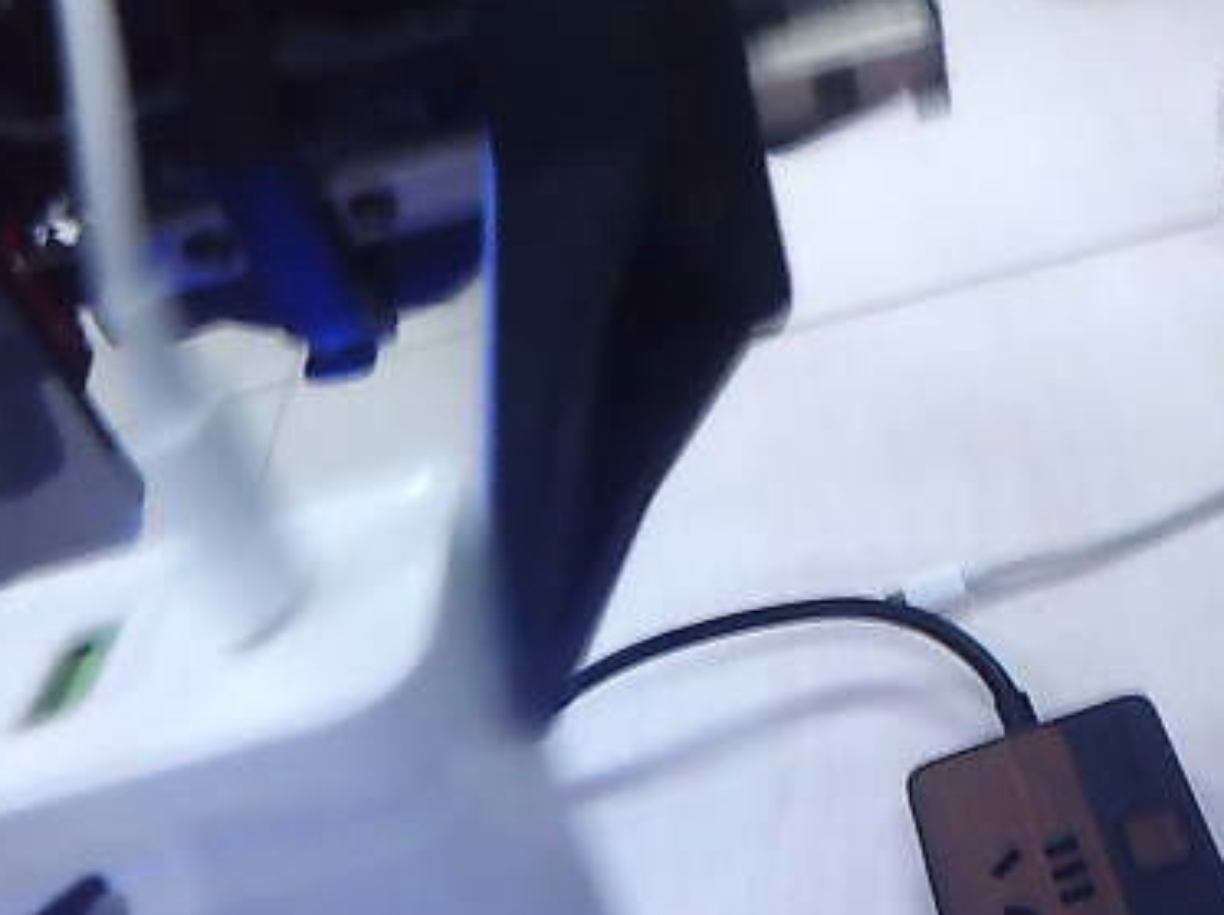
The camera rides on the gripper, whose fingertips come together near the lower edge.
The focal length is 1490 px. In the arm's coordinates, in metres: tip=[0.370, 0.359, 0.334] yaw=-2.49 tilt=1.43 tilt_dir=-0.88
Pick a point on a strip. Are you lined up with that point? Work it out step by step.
Strip: pixel (1100, 903)
Where the gripper would land, going straight down: below the image
Offset right in the image: about 0.008 m
Offset up in the image: about 0.135 m
Image right, in the arm's axes = (cos(yaw), sin(yaw)) = (cos(-2.49), sin(-2.49)) = (-0.795, -0.606)
Image up, in the arm's axes = (-sin(yaw), cos(yaw)) = (0.606, -0.795)
Move = offset right * image right + offset up * image up = 0.008 * (-0.795, -0.606) + 0.135 * (0.606, -0.795) = (0.075, -0.112) m
New position = tip + move = (0.370, 0.359) + (0.075, -0.112) = (0.445, 0.247) m
Distance to move = sqrt(0.075^2 + (-0.112)^2) = 0.135 m
Lined up (within 0.02 m)? 0.135 >= 0.02, so no
